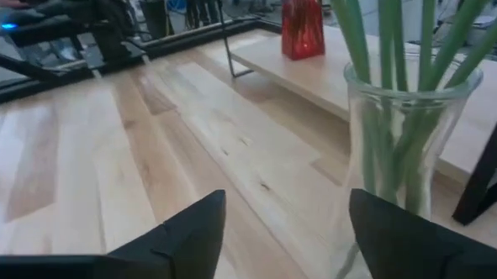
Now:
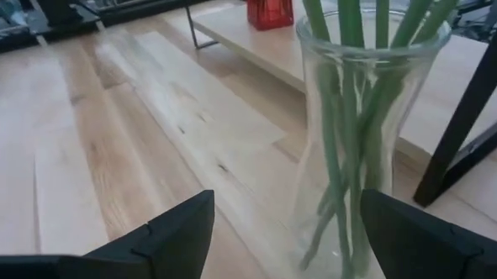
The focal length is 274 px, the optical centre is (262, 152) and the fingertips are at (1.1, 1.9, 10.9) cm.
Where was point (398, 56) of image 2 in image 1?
[433, 98]
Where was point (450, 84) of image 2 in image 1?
[485, 108]
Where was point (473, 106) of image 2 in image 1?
out of view
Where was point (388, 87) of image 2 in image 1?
[424, 124]
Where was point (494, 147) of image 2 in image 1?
out of view
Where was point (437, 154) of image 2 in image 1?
[476, 173]
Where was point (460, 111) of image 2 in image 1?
[495, 135]
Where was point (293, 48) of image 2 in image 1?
[325, 75]
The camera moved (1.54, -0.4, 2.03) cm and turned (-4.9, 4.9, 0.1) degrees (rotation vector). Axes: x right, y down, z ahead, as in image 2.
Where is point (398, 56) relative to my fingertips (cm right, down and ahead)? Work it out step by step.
Same point in image 1: (433, 98)
Lens distortion: too large to triangulate
Depth ≈ 9.2 cm
Right of the camera = (x - centre x) · depth / focal length = (398 - 262) · 9.2 / 274 = 4.6 cm
Down from the camera = (y - centre y) · depth / focal length = (56 - 152) · 9.2 / 274 = -3.2 cm
Offset = (right, down, depth) - fingertips = (4.6, -3.2, 9.2) - (1.1, 1.9, 10.9) = (3.5, -5.1, -1.7) cm
Between the fingers? no
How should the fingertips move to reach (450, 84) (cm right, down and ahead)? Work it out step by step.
Same point in image 1: (485, 108)
Lens distortion: small
Without the rotation = (485, 108) rotated by (4.9, -4.9, -0.1) degrees = (452, 87)
Parallax in y = 87 - 84 = 3 px, too small to triangulate
Depth ≈ 23.6 cm
Right of the camera ≈ 16.4 cm
Down from the camera ≈ -5.9 cm
Offset = (right, down, depth) - fingertips = (16.4, -5.9, 23.6) - (1.1, 1.9, 10.9) = (15.3, -7.8, 12.7) cm
Between the fingers? no
